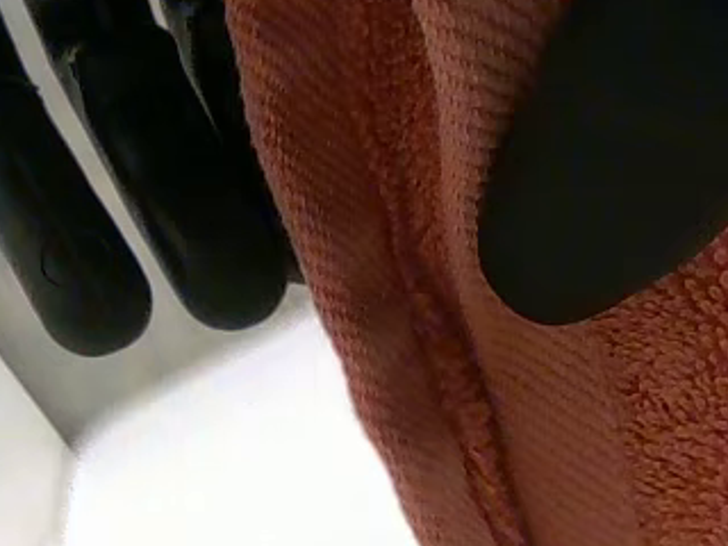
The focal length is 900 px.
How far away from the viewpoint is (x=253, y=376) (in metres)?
0.687

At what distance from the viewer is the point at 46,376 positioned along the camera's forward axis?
745 mm

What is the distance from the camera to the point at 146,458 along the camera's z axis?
0.644 m

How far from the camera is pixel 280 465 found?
1.846 feet

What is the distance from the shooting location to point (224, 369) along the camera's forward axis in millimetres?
717

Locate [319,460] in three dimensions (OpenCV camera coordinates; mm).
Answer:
(-28, 117, 549)

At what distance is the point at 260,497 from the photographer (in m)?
0.542

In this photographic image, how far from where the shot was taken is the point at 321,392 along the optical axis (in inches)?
24.46

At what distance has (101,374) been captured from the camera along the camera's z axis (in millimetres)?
754

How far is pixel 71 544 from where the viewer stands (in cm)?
58.5
